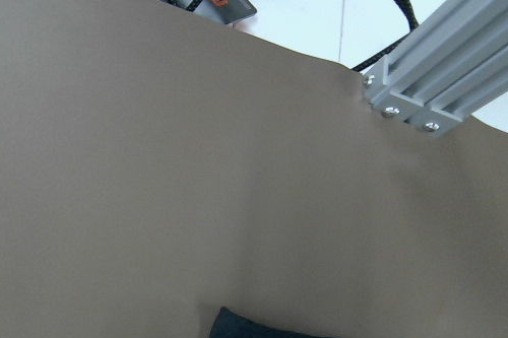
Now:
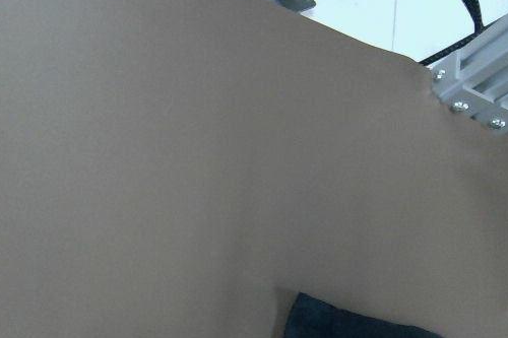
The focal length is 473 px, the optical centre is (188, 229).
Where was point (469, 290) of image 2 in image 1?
[402, 296]
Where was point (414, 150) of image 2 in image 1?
[345, 157]
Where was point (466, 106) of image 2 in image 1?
[397, 110]
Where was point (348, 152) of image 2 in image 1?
[277, 163]
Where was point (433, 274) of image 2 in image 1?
[363, 281]
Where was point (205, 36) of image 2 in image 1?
[128, 52]
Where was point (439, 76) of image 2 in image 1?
[369, 82]
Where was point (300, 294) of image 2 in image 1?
[222, 310]
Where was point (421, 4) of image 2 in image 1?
[367, 6]
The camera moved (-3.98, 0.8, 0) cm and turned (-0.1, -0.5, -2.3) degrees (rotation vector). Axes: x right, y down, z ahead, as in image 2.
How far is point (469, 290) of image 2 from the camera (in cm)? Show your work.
Same point in image 1: (402, 296)
Lens distortion: small
Without the rotation = (402, 296) rotated by (0.1, 0.5, 2.3) degrees = (404, 304)
Parallax in x = 404 − 469 = -65 px
Pixels from centre = 404 − 188 = 216 px
Depth = (focal length × move right − pixels from centre × move ahead) ÷ parallax = (473 × (-3.98) − 216 × 0) ÷ (-65) = (-1882.54 − 0) ÷ (-65) = -1882.54 ÷ (-65) = 29.0 cm
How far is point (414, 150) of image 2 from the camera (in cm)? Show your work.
Same point in image 1: (345, 157)
Lens distortion: small
Without the rotation = (345, 157) rotated by (0.1, 0.5, 2.3) degrees = (352, 162)
Parallax in x = 352 − 414 = -62 px
Pixels from centre = 352 − 188 = 164 px
Depth = (focal length × move right − pixels from centre × move ahead) ÷ parallax = (473 × (-3.98) − 164 × 0) ÷ (-62) = (-1882.54 − 0) ÷ (-62) = -1882.54 ÷ (-62) = 30.4 cm
